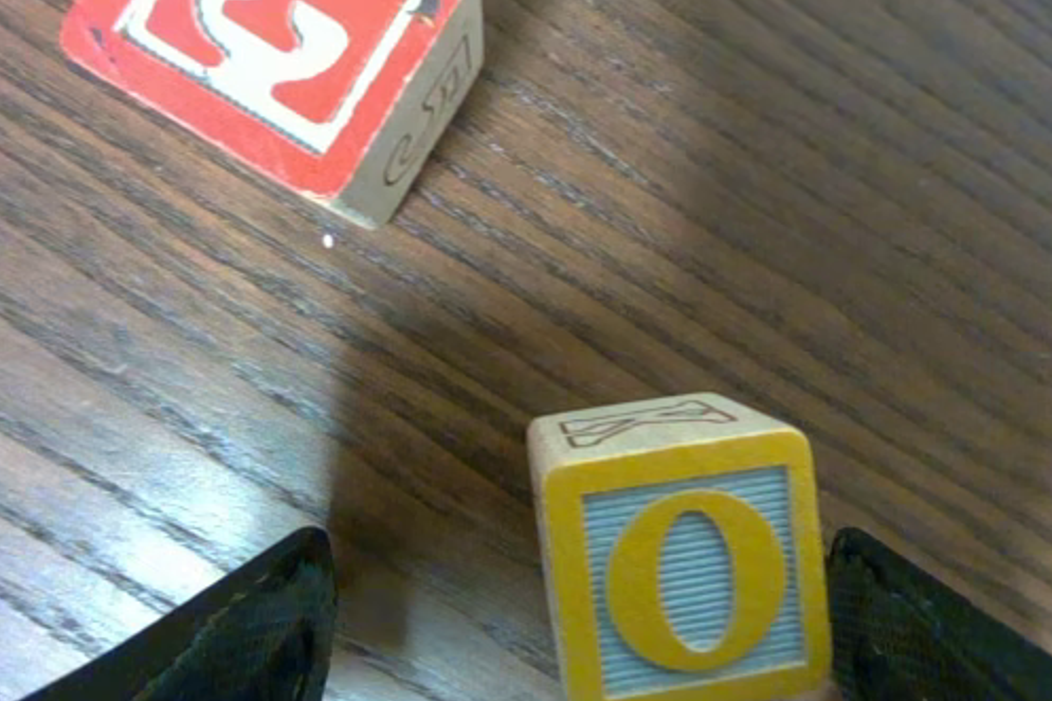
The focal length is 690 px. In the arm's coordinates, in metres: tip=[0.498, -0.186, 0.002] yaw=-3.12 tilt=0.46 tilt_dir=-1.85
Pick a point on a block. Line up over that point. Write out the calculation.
Block: at (674, 475)
Spot straight below the gripper: (565, 570)
Gap right in the picture ~ 0.007 m
Gap up in the picture ~ 0.019 m
Picture right, in the arm's axes = (cos(yaw), sin(yaw)) = (cos(-3.12), sin(-3.12)) = (-1.000, -0.022)
Picture up, in the arm's axes = (-sin(yaw), cos(yaw)) = (0.022, -1.000)
Move = gap right * picture right + gap up * picture up = 0.007 * (-1.000, -0.022) + 0.019 * (0.022, -1.000) = (-0.007, -0.019) m
New position = tip + move = (0.498, -0.186) + (-0.007, -0.019) = (0.491, -0.205) m
Distance to move = sqrt((-0.007)**2 + (-0.019)**2) = 0.02025 m
Lined up to begin with (within 0.02 m)? 0.02025 >= 0.02, so no
